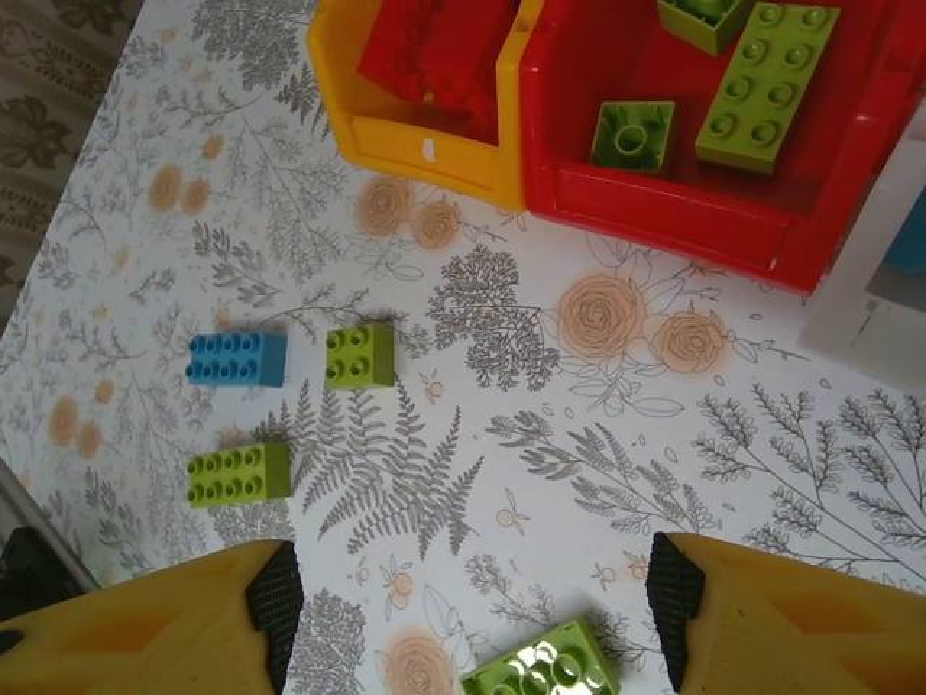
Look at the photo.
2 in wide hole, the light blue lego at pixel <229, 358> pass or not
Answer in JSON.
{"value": true}
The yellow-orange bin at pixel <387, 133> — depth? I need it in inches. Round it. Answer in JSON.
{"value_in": 11}
